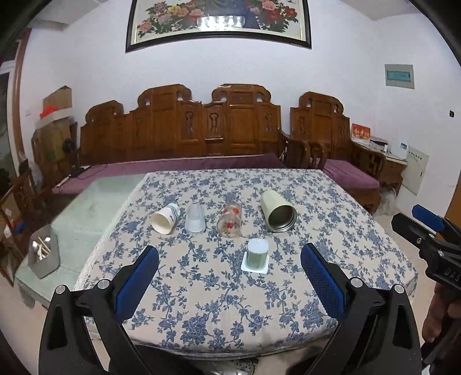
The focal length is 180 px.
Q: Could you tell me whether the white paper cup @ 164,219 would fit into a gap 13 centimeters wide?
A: yes
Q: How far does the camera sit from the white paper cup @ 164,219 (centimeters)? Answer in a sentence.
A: The white paper cup @ 164,219 has a depth from the camera of 46.7 centimeters.
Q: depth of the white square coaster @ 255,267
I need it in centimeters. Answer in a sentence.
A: Measured from the camera, the white square coaster @ 255,267 is 38.1 centimeters away.
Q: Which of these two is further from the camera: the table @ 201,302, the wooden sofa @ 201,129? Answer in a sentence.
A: Of the table @ 201,302 and the wooden sofa @ 201,129, the one sitting further away is the wooden sofa.
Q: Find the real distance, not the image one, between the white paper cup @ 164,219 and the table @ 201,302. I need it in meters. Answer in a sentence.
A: Measured in 3D, the distance from the white paper cup @ 164,219 to the table @ 201,302 is 0.253 meters.
